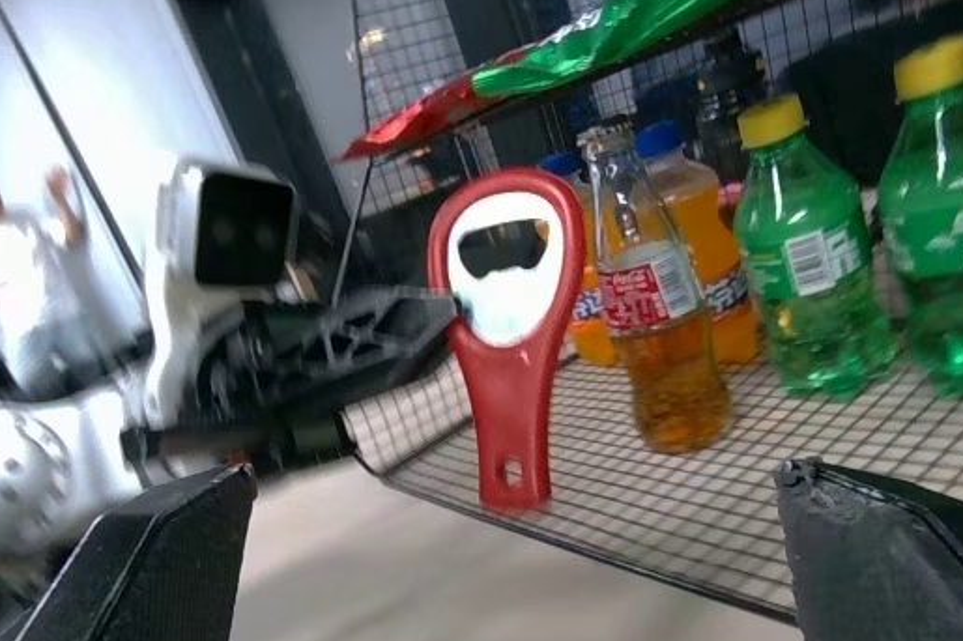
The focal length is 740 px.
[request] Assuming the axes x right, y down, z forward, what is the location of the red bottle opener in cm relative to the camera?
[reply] (2.0, -2.3, 20.4)
